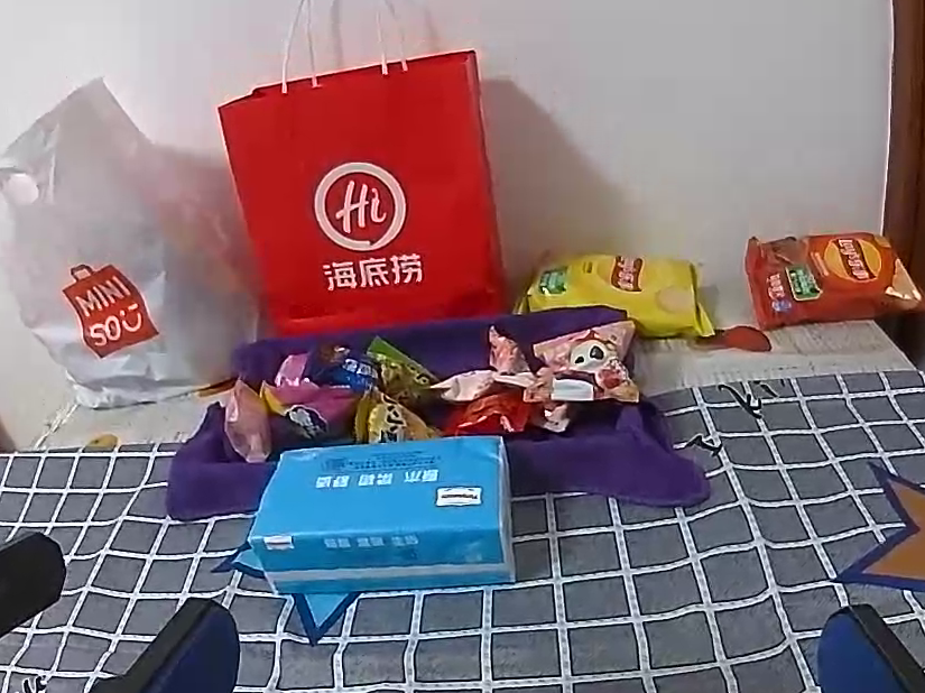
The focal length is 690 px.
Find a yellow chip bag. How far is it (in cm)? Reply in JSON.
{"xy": [656, 292], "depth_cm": 65.9}
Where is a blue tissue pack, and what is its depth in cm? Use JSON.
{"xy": [388, 515], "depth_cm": 39.2}
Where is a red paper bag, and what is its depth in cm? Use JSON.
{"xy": [362, 175], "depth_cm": 57.2}
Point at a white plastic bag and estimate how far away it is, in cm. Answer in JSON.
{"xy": [126, 266], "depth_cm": 55.3}
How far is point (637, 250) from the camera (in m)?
0.74
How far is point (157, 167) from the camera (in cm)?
56.3
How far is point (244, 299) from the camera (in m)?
0.65
